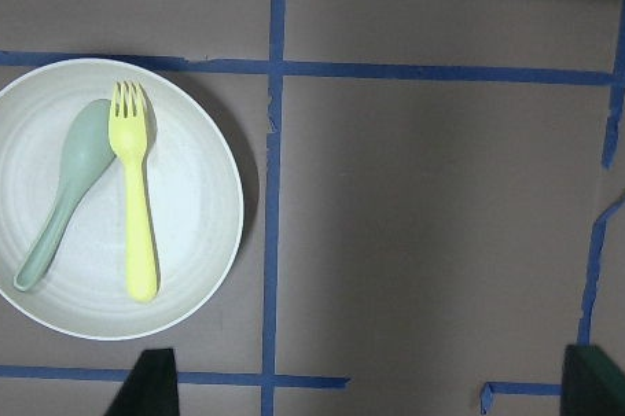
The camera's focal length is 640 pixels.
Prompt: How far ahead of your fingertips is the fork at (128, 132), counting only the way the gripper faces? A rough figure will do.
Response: 0.29 m.

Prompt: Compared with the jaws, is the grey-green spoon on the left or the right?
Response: Left.

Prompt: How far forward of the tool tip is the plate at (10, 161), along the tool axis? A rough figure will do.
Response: 0.30 m.

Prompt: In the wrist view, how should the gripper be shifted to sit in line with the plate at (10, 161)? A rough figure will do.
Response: 0.24 m to the left / 0.01 m up.

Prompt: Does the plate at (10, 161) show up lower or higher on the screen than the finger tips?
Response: Higher.

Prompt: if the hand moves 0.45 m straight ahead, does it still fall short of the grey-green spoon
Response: No.

